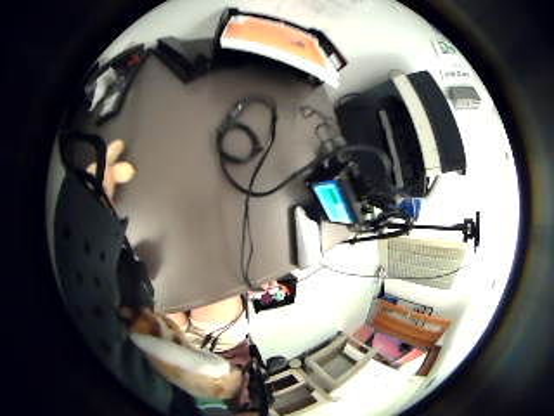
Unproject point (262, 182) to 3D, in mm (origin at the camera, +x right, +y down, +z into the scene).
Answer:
(-42, -39, 285)

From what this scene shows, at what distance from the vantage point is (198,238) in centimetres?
20.9

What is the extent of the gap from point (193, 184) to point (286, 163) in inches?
8.52

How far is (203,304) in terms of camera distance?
0.197m

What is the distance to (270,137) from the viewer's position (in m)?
0.303

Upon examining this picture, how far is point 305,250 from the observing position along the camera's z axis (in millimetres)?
301

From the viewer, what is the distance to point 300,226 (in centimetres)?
30.6

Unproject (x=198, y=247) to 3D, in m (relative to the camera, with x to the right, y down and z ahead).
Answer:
(-0.153, 0.086, 0.207)

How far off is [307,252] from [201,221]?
242 mm

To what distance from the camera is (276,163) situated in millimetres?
306

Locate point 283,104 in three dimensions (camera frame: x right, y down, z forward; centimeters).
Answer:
(0.5, -27.8, 32.6)

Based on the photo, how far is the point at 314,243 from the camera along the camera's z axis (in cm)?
31.1

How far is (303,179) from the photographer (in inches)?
13.46

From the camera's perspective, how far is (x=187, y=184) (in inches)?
8.07
